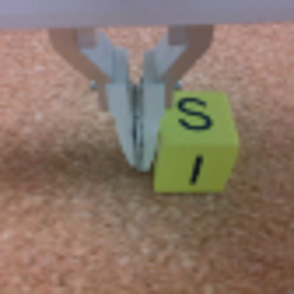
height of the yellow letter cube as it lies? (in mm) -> 28mm
